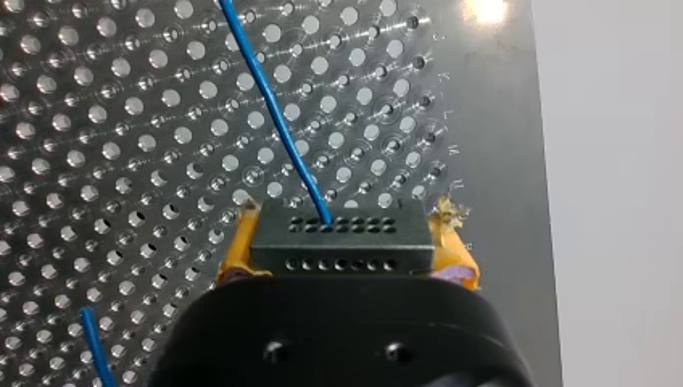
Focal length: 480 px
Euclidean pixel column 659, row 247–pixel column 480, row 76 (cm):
16.2
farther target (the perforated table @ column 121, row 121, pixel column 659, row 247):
pixel column 659, row 247
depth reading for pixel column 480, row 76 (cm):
25.6
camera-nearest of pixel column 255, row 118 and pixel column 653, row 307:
pixel column 255, row 118
